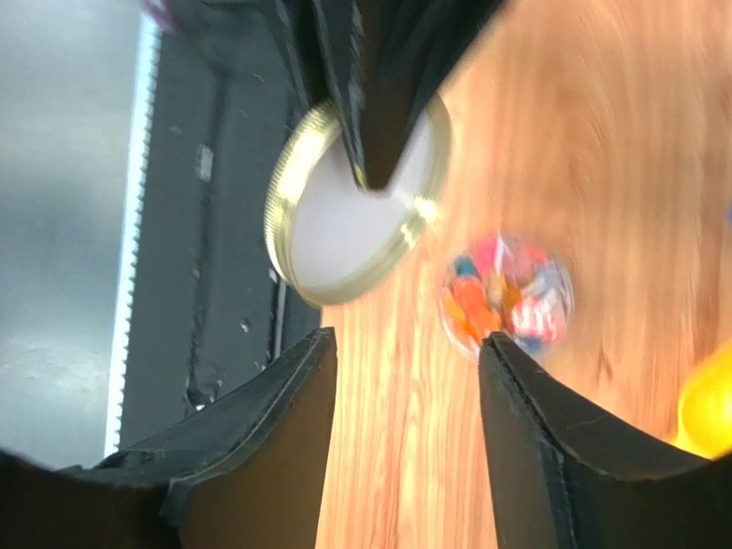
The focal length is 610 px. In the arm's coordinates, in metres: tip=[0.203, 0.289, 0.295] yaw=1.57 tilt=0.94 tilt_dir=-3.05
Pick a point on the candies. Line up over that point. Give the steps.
Candies: pixel (505, 296)
Going straight down, the gripper lands at: (461, 320)
Offset right in the picture: about 0.029 m
Offset up in the picture: about 0.015 m
Picture right, in the arm's axes = (cos(yaw), sin(yaw)) = (cos(1.57), sin(1.57)) = (0.001, 1.000)
Picture up, in the arm's axes = (-sin(yaw), cos(yaw)) = (-1.000, 0.001)
Move = offset right * picture right + offset up * picture up = 0.029 * (0.001, 1.000) + 0.015 * (-1.000, 0.001) = (-0.015, 0.029) m
Goal = tip + move = (0.203, 0.289) + (-0.015, 0.029) = (0.188, 0.318) m
Length of the move = sqrt((-0.015)^2 + 0.029^2) = 0.033 m
Lined up before moving (within 0.02 m)? 0.033 >= 0.02, so no
